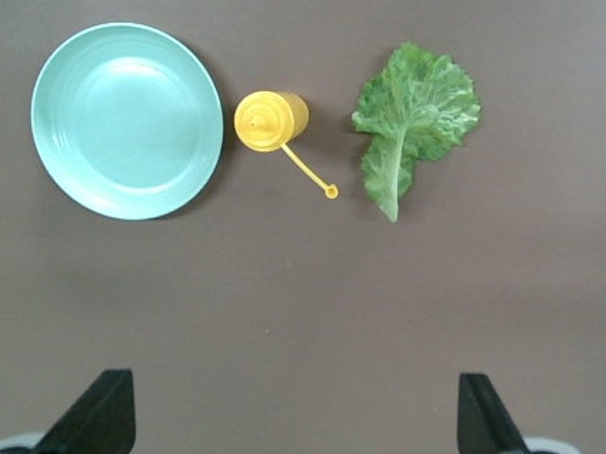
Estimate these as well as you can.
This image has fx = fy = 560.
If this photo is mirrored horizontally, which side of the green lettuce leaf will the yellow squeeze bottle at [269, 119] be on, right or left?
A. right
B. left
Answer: A
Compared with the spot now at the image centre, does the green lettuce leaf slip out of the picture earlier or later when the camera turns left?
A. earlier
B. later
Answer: A
